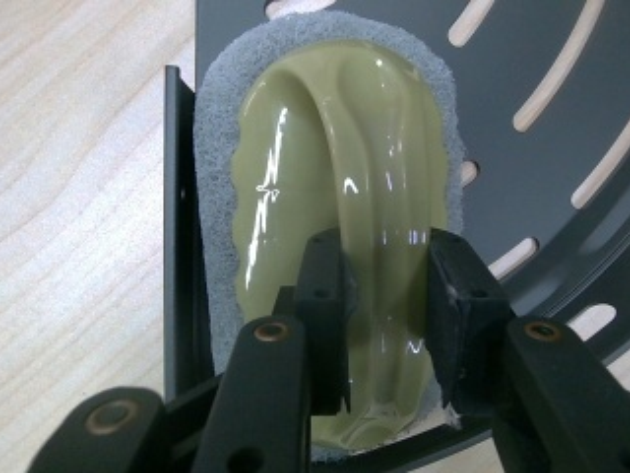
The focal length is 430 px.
nearest pick (the scrubber located at column 349, row 148, the point at column 71, row 111)	the scrubber located at column 349, row 148
3D dist the dark slotted corner tray located at column 605, row 109 to the point at column 629, row 221	47 mm
d(the scrubber located at column 349, row 148, the point at column 160, row 111)	86 mm
range to the dark slotted corner tray located at column 605, row 109	161 mm
the point at column 103, row 64 depth estimate	143 mm
z offset the point at column 629, row 221 from the point at column 119, row 418	110 mm
viewer distance to the point at column 67, row 401	158 mm
